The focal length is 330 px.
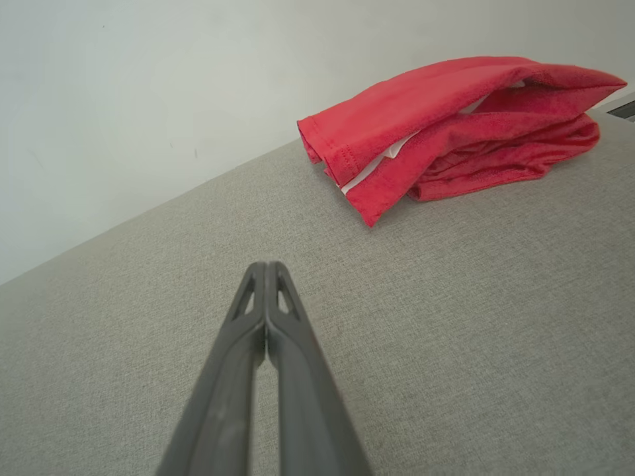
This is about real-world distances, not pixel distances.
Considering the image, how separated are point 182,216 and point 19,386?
0.23 meters

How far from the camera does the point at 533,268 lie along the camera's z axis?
0.21m

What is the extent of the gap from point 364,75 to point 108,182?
1.661 feet

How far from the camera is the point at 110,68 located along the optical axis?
1.535 ft

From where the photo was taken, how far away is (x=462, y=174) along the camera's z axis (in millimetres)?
263

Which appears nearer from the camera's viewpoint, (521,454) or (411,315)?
(521,454)

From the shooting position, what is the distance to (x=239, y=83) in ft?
1.74

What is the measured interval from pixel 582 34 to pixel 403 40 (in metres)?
0.37

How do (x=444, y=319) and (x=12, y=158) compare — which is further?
(x=12, y=158)

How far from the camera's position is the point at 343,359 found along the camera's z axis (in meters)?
0.20

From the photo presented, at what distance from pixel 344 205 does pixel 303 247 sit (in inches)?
2.15

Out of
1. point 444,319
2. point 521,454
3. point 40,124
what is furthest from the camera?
point 40,124

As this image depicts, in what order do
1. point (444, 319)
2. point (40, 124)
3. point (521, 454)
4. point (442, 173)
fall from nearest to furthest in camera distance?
point (521, 454) → point (444, 319) → point (442, 173) → point (40, 124)

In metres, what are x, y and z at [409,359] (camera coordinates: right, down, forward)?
(0.051, 0.068, 0.191)

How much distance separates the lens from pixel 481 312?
7.81 inches

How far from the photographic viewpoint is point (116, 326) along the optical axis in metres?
0.27

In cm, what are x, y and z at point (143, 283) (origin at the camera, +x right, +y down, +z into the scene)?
(-16.8, 4.5, 29.6)

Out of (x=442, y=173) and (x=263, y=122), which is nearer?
(x=442, y=173)

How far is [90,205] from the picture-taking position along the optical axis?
0.58 metres

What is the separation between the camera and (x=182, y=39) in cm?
47.4

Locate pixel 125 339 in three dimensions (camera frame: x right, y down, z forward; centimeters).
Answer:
(-16.0, 8.5, 25.3)

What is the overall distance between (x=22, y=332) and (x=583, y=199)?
0.52 m

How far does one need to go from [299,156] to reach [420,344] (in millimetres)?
268
